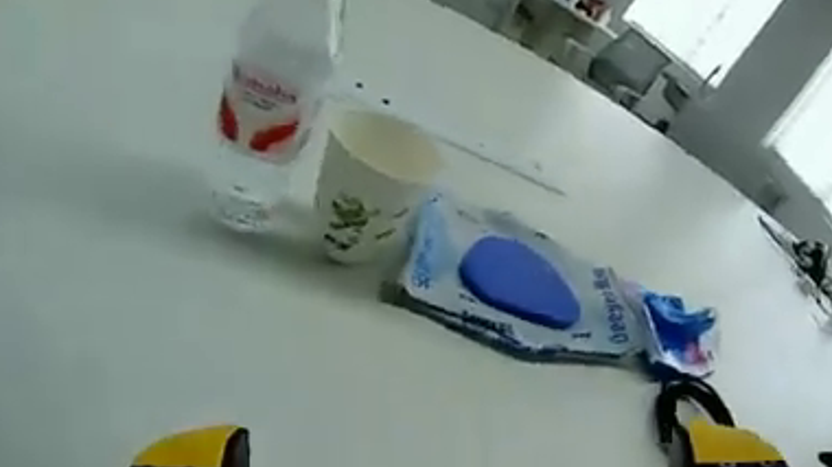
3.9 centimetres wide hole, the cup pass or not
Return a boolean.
false
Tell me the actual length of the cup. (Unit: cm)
9.4 centimetres
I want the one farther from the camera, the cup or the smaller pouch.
the smaller pouch
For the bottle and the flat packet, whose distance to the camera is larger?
the flat packet
